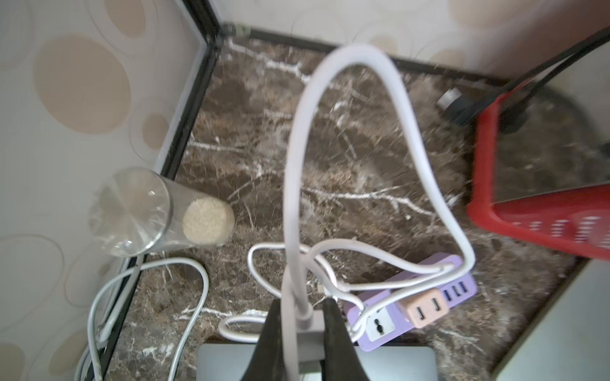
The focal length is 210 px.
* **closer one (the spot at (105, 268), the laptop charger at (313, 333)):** the laptop charger at (313, 333)
